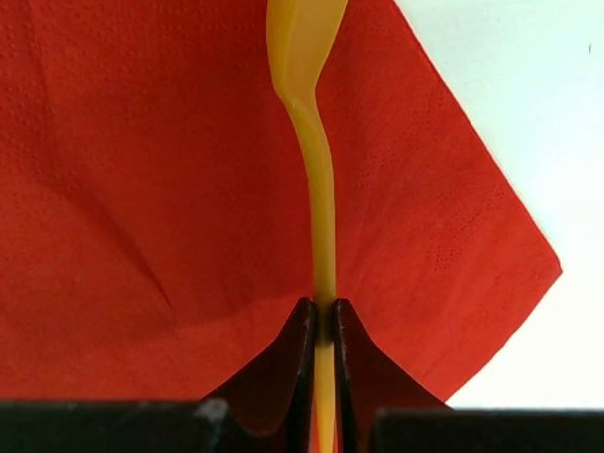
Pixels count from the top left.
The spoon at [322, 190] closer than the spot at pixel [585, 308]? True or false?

true

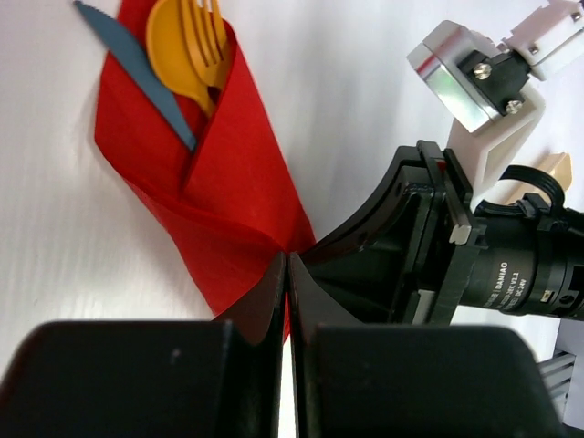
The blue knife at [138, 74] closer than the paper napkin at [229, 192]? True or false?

true

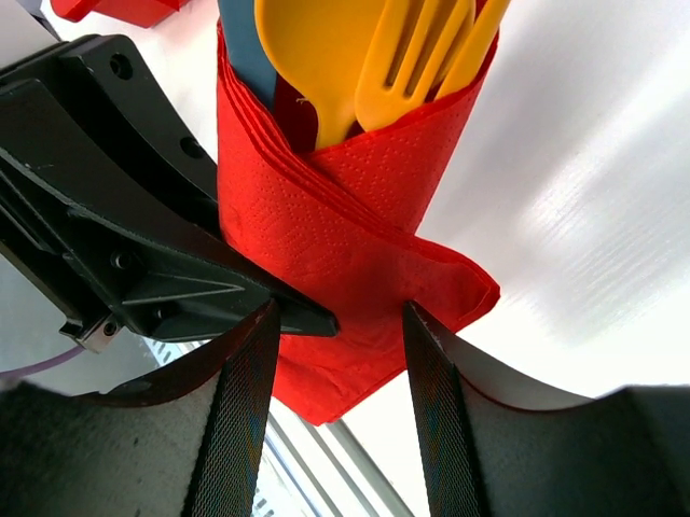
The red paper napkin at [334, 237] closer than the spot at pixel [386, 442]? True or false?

true

